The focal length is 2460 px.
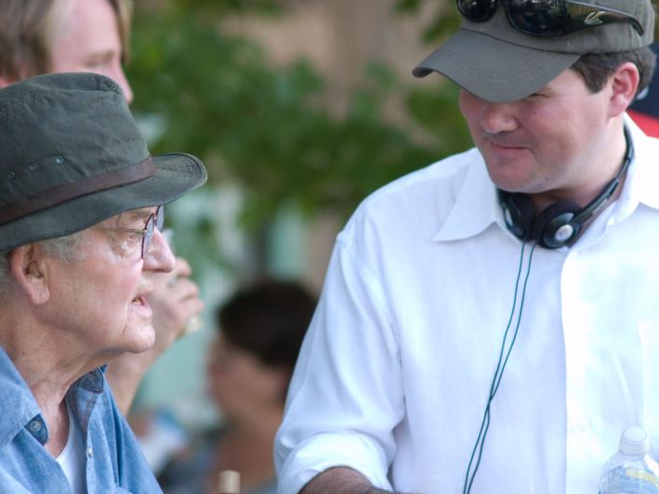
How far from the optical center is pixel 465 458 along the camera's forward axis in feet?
18.2

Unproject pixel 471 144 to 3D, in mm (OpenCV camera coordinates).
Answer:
(586, -423, 10139)

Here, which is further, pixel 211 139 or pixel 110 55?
pixel 211 139

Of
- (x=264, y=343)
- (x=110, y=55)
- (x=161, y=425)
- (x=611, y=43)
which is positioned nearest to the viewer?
(x=611, y=43)

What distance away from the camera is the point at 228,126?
10.9 metres

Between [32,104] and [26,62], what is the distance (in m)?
1.93

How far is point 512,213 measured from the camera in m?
5.73

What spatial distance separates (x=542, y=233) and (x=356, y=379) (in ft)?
1.81

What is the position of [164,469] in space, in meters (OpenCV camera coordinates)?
(-0.75, 1.01, 11.15)

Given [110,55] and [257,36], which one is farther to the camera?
[257,36]

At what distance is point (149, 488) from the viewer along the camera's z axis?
5359mm

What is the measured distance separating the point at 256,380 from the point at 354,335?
423 centimetres

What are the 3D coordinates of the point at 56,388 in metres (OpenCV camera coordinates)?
(-0.55, 0.28, 4.93)

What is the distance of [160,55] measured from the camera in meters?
10.6

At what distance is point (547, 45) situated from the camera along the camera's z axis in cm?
546

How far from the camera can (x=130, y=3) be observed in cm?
764

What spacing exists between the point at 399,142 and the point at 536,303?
4.90m

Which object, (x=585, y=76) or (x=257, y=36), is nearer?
(x=585, y=76)

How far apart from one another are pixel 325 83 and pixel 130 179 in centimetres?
653

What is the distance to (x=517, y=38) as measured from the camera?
5.57m

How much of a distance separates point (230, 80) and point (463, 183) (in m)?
4.89

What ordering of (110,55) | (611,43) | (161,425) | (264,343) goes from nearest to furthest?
(611,43)
(110,55)
(264,343)
(161,425)

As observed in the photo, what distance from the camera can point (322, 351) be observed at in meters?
5.88
